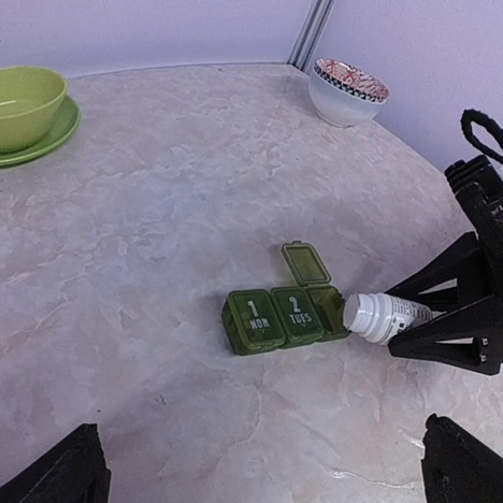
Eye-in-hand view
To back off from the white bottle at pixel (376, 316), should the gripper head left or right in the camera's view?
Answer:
left
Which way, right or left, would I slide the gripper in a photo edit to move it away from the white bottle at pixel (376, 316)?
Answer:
left
